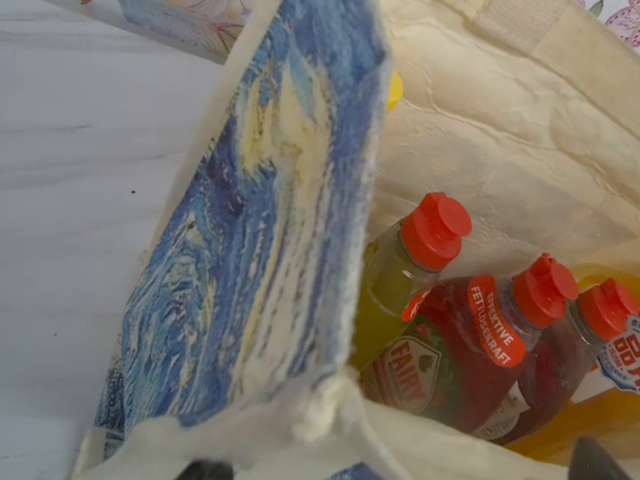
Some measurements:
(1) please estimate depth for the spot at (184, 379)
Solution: 16.8cm
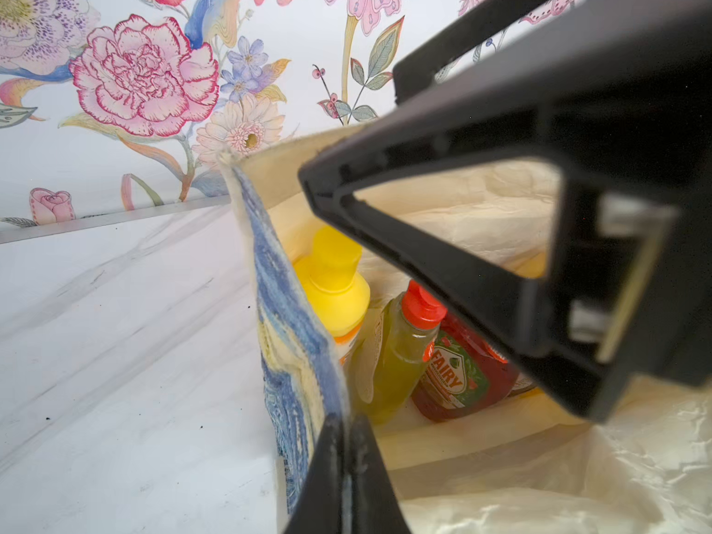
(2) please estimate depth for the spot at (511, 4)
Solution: 8.6cm
